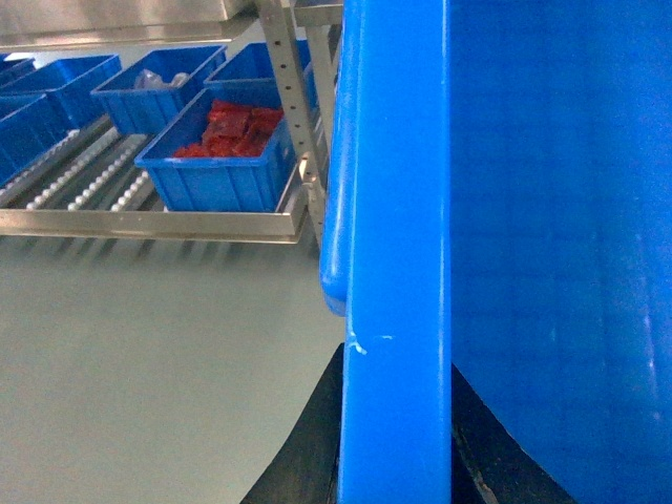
Question: Distance of the blue box located at (x=214, y=177) from camera < 40 centimetres? Reply YES or NO.
Answer: NO

Question: Can you tell how far the surface at (x=101, y=88) is from the camera? Reply in plain English.
Answer: Relative to the camera, the surface at (x=101, y=88) sits at a depth of 151.9 centimetres.

Question: What's the z-distance of the surface at (x=224, y=91) from the camera? Reply in plain English.
Answer: Along the camera's viewing axis, the surface at (x=224, y=91) is 141.0 centimetres out.

Question: Where along the depth axis is the surface at (x=621, y=361), counting from the camera? Reply in plain English.
Answer: Looking through the camera, the surface at (x=621, y=361) is about 19.8 centimetres away.

Question: Estimate how far from the lens the surface at (x=510, y=233) is. Reply in plain English.
Answer: The camera depth at the surface at (x=510, y=233) is 21.9 centimetres.

Question: Is the surface at (x=485, y=355) nearer to the point the photo was taken from than the surface at (x=105, y=248)? Reply YES or NO.
Answer: YES

Question: Give me the range from the camera to the surface at (x=554, y=483). Reply in plain English.
Answer: From the viewpoint of this photo, the surface at (x=554, y=483) is 6.0 centimetres away.

